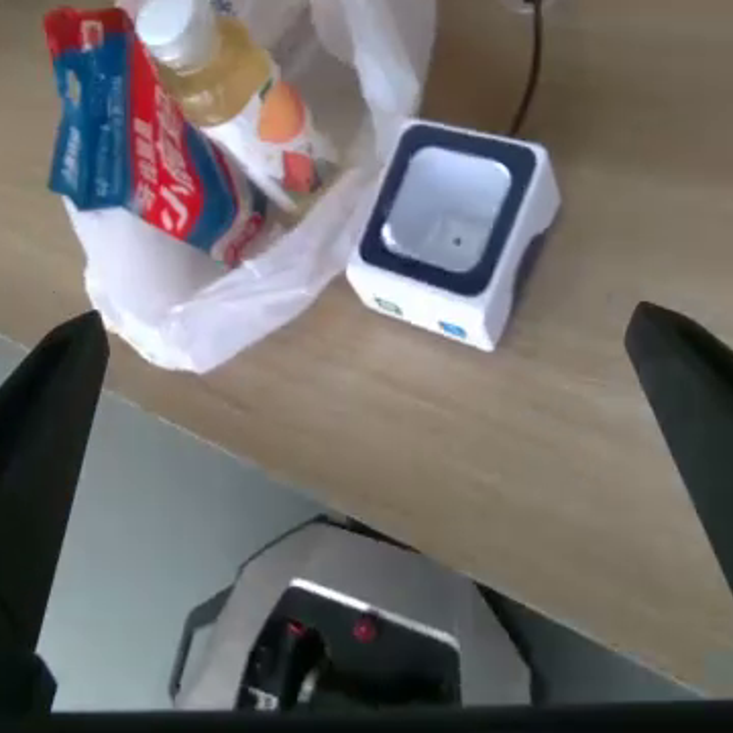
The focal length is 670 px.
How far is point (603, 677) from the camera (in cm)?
94.7
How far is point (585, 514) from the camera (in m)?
0.377
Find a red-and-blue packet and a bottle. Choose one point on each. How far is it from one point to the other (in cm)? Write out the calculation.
Red-and-blue packet: at (135, 161), depth ≈ 40.7 cm
Bottle: at (220, 74), depth ≈ 37.6 cm
Offset across the image ≈ 7.0 cm
Depth offset = 40.7 - 37.6 = 3.1 cm
Total distance = √(offset across the image² + depth offset²) = √(7.0² + 3.1²) = 7.7 cm
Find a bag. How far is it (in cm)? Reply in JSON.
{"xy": [188, 308], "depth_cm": 42.0}
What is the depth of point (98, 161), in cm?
38.9
